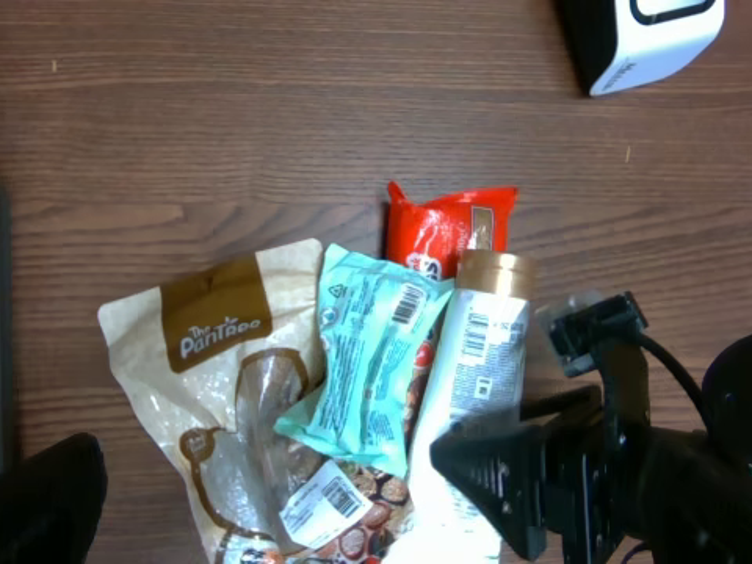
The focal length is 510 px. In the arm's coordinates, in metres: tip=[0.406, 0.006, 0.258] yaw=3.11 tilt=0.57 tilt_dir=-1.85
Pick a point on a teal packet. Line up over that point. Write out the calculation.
Teal packet: at (383, 303)
Going straight down, the gripper lands at: (305, 371)
Offset right in the image ≈ 0.045 m
Offset up in the image ≈ 0.043 m
Image right, in the arm's axes = (cos(yaw), sin(yaw)) = (cos(3.11), sin(3.11)) = (-1.000, 0.032)
Image up, in the arm's axes = (-sin(yaw), cos(yaw)) = (-0.032, -1.000)
Move = offset right × image right + offset up × image up = 0.045 × (-1.000, 0.032) + 0.043 × (-0.032, -1.000) = (-0.046, -0.042) m
Target = tip + move = (0.406, 0.006) + (-0.046, -0.042) = (0.360, -0.036) m
Distance to move = √((-0.046)² + (-0.042)²) = 0.062 m
Lined up to begin with (within 0.02 m)? 0.062 ≥ 0.02, so no
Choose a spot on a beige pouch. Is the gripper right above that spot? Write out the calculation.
Beige pouch: at (212, 336)
Going straight down, the gripper lands at: (305, 371)
Offset right in the image ≈ -0.059 m
Offset up in the image ≈ 0.022 m
Image right, in the arm's axes = (cos(yaw), sin(yaw)) = (cos(3.11), sin(3.11)) = (-1.000, 0.032)
Image up, in the arm's axes = (-sin(yaw), cos(yaw)) = (-0.032, -1.000)
Move = offset right × image right + offset up × image up = -0.059 × (-1.000, 0.032) + 0.022 × (-0.032, -1.000) = (0.058, -0.024) m
Target = tip + move = (0.406, 0.006) + (0.058, -0.024) = (0.464, -0.018) m
Distance to move = √(0.058² + (-0.024)²) = 0.063 m
Lined up (within 0.02 m)? 0.063 ≥ 0.02, so no
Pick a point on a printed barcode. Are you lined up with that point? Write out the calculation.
Printed barcode: at (337, 492)
Going straight down, the gripper lands at: (305, 371)
Offset right in the image ≈ 0.020 m
Offset up in the image ≈ -0.072 m
Image right, in the arm's axes = (cos(yaw), sin(yaw)) = (cos(3.11), sin(3.11)) = (-1.000, 0.032)
Image up, in the arm's axes = (-sin(yaw), cos(yaw)) = (-0.032, -1.000)
Move = offset right × image right + offset up × image up = 0.020 × (-1.000, 0.032) + (-0.072) × (-0.032, -1.000) = (-0.018, 0.073) m
Target = tip + move = (0.406, 0.006) + (-0.018, 0.073) = (0.388, 0.079) m
Distance to move = √((-0.018)² + 0.073²) = 0.075 m
Lined up (within 0.02 m)? 0.075 ≥ 0.02, so no
